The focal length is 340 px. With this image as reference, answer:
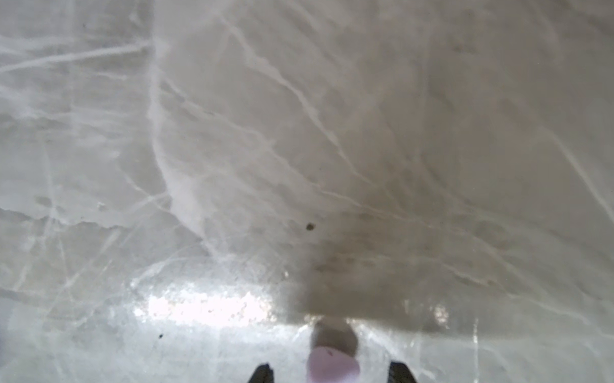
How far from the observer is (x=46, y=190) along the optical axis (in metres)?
0.11

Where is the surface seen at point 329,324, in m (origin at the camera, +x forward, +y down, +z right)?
(0.111, 0.041, 0.008)

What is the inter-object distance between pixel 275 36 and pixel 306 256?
6.0 cm

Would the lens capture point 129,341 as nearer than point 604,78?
No

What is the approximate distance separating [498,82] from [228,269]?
3.70 inches

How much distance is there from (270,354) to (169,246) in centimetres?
4.7

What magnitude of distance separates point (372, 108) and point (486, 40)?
0.111ft

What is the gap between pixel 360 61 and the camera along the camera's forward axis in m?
0.09

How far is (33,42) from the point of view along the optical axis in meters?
0.10

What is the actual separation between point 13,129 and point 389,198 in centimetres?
11.3

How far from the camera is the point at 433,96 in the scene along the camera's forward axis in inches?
3.64

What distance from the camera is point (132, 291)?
115mm

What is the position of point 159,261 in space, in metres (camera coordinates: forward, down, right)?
(0.112, 0.021, -0.047)

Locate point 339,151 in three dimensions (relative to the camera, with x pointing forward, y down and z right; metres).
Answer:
(0.098, -0.011, 0.010)

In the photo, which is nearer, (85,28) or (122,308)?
(85,28)

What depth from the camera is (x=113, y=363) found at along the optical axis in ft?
0.40

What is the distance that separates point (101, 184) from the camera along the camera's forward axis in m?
0.11

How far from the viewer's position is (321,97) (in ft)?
0.31

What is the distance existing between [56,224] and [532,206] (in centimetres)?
14.6

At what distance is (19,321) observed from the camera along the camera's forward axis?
0.12 m
